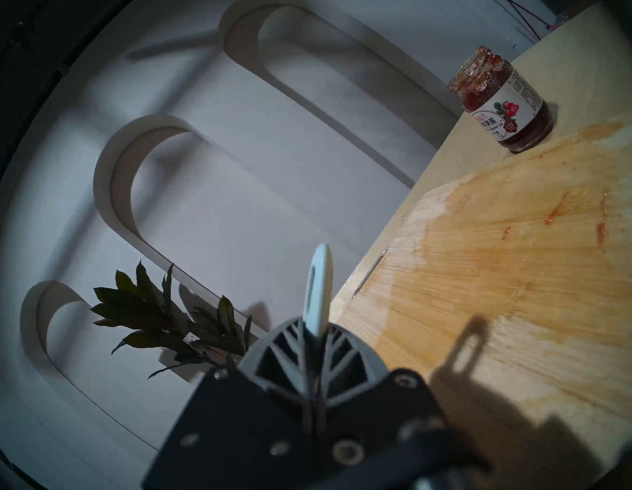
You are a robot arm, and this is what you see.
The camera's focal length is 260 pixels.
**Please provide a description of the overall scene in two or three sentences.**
A gripper holding a slender, pale blue object extends over a light wooden surface marked with wet patches and reddish smears. An open glass jar of red contents with a fruit-illustrated label stands on the surface. Behind it are a pale wall or panel with rounded, raised outlines and a plant with dark green leaves.

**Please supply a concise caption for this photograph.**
Gripper beside a smeared wooden surface and open jar

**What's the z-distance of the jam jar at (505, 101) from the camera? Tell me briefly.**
About 18.7 cm from the camera.

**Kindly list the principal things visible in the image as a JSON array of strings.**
["gripper", "pale blue slender object", "open glass jar with red contents", "wooden surface", "reddish smears", "green-leaved plant", "pale wall or panel with rounded raised outlines"]

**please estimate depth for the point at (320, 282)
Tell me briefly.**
11.2 cm from the camera.

